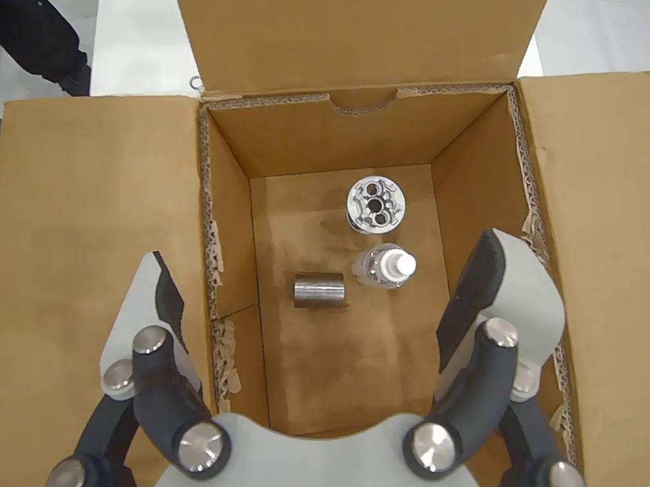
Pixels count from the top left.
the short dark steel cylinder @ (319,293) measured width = 3.4 cm
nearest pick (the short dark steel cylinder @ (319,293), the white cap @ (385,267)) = The white cap
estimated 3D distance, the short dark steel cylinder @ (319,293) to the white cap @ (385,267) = 10.0 cm
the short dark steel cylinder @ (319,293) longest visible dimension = 5.2 cm
